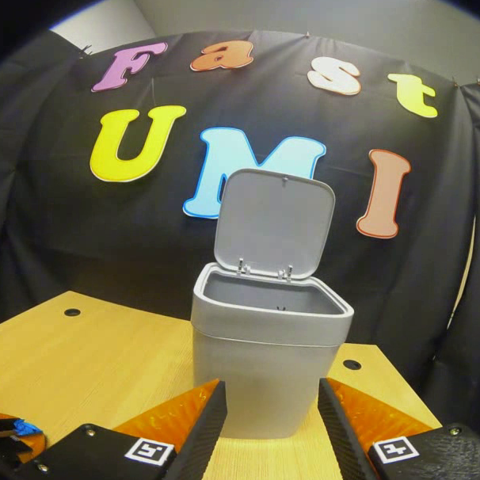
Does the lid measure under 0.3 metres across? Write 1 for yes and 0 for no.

1

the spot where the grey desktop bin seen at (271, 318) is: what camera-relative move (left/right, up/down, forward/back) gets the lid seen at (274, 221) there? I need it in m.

left 0.004 metres, down 0.153 metres and back 0.135 metres

